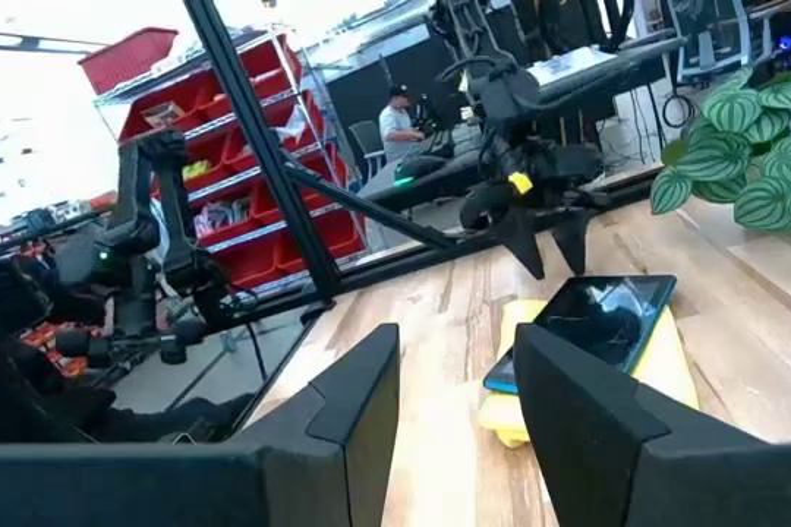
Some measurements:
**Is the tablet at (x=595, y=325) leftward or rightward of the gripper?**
Right.

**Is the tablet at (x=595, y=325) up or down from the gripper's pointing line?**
Down.

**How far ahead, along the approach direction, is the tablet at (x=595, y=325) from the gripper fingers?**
11.0 inches.

